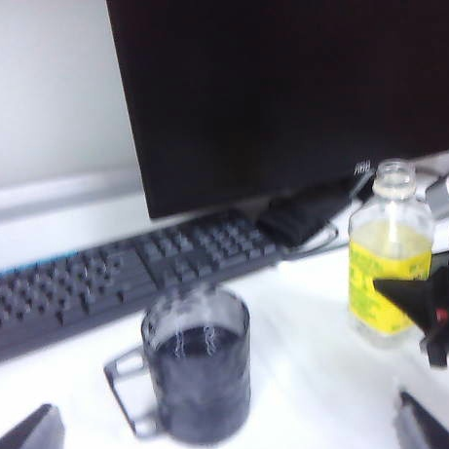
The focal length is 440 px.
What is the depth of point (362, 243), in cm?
36.4
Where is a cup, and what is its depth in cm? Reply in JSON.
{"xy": [211, 367], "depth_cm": 29.3}
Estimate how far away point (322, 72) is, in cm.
47.2
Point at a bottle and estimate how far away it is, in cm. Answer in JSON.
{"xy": [391, 229], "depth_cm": 35.0}
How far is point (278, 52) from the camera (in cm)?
44.0
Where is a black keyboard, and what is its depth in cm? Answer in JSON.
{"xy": [12, 312], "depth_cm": 43.8}
